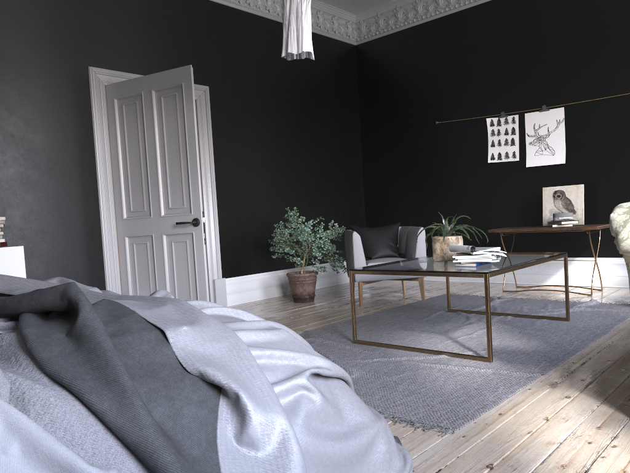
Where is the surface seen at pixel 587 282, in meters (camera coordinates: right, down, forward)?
(3.11, 0.41, 6.22)

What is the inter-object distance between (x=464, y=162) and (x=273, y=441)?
20.9 ft

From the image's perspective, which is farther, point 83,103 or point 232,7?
point 232,7

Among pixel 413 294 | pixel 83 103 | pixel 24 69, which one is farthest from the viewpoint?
pixel 413 294

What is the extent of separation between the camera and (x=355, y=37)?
8.13 m

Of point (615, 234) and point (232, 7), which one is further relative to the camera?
point (232, 7)

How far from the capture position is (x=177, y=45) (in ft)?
19.5

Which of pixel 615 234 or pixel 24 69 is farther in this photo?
pixel 24 69

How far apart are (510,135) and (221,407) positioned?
20.4ft

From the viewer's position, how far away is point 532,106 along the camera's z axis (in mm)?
6524

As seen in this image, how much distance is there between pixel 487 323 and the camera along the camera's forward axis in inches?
132

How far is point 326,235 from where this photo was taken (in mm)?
6173

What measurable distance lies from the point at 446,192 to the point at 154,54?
405 centimetres

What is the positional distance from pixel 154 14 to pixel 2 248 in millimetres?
3035

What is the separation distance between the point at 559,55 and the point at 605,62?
0.51 meters

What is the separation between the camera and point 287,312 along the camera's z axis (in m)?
5.71

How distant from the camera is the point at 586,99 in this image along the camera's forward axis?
6117 mm

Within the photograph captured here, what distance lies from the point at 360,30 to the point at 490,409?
6.76 metres

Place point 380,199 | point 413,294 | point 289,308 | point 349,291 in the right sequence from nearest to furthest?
point 289,308 → point 413,294 → point 349,291 → point 380,199

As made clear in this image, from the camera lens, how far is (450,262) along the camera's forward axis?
4.10 m

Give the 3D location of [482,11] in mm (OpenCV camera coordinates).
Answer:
(2104, -2959, 6847)

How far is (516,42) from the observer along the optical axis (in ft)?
21.6

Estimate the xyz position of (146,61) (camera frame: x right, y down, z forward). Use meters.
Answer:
(-1.74, -1.93, 5.65)
